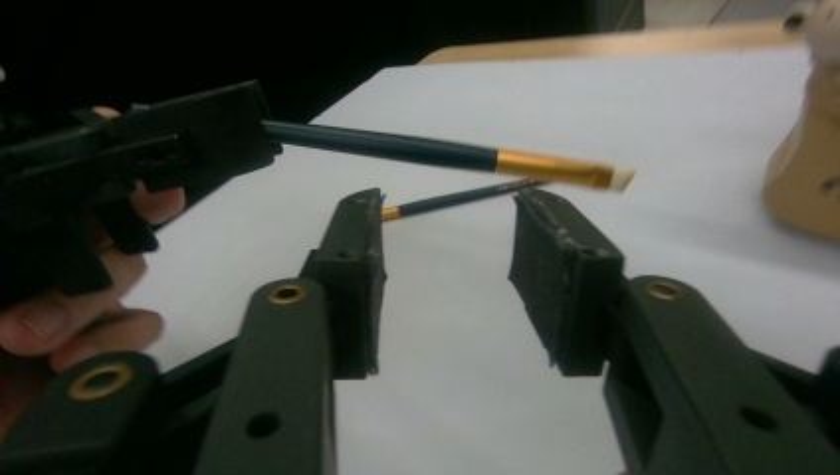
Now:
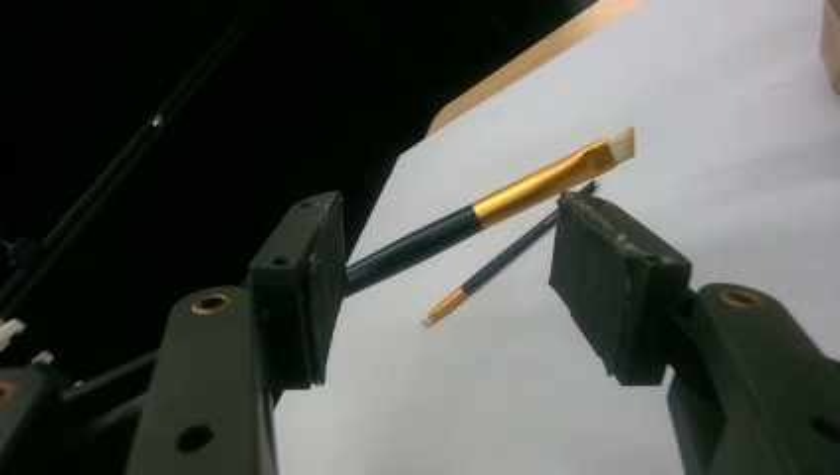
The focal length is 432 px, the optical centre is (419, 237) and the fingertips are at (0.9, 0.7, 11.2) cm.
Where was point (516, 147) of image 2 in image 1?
[501, 115]
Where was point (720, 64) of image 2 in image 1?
[694, 134]
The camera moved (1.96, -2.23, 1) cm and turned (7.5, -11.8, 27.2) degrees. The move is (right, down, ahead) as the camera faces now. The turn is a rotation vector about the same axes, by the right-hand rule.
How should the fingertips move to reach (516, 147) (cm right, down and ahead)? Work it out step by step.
Same point in image 1: (501, 115)
Lens distortion: small
Corrected for the turn = (501, 115) rotated by (-7.5, 11.8, -27.2) degrees = (536, 123)
Shift in y = 123 - 147 = -24 px
Pixels from centre = 123 - 237 = -114 px
Depth = (focal length * move down - pixels from centre * move ahead) / shift = (432 * (-2.23) - (-114) * 1) / (-24) = (-963.36 - (-114)) / (-24) = -849.36 / (-24) = 35.4 cm
Right of the camera = (x - centre x) * depth / focal length = (516 - 419) * 35.4 / 432 = 7.9 cm
Down from the camera = (y - centre y) * depth / focal length = (147 - 237) * 35.4 / 432 = -7.4 cm
From the fingertips = (right, down, depth) - fingertips = (7.9, -7.4, 35.4) - (0.9, 0.7, 11.2) = (7.0, -8.1, 24.2) cm
Is that point where the fingertips would close? no
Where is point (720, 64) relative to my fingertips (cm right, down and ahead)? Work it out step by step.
Same point in image 1: (694, 134)
Lens distortion: small
Corrected for the turn = (694, 134) rotated by (-7.5, 11.8, -27.2) degrees = (741, 32)
Shift in y = 32 - 64 = -32 px
Pixels from centre = 32 - 237 = -205 px
Depth = (focal length * move down - pixels from centre * move ahead) / shift = (432 * (-2.23) - (-205) * 1) / (-32) = (-963.36 - (-205)) / (-32) = -758.36 / (-32) = 23.7 cm
Right of the camera: about 16.7 cm
Down from the camera: about -9.6 cm
From the fingertips = (right, down, depth) - fingertips = (16.7, -9.6, 23.7) - (0.9, 0.7, 11.2) = (15.8, -10.3, 12.5) cm
Is that point where the fingertips would close? no
